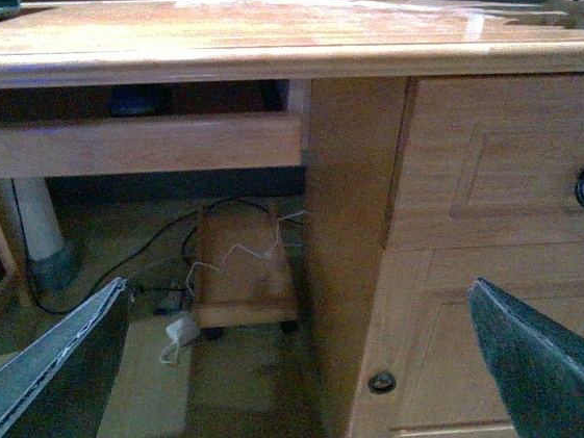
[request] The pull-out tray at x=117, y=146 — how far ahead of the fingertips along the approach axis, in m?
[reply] That'd be 0.259 metres.
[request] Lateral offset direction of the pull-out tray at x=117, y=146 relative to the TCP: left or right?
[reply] Left, as far as I can tell.
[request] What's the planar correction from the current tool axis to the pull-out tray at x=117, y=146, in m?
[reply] Shift 0.135 metres left and 0.069 metres down.
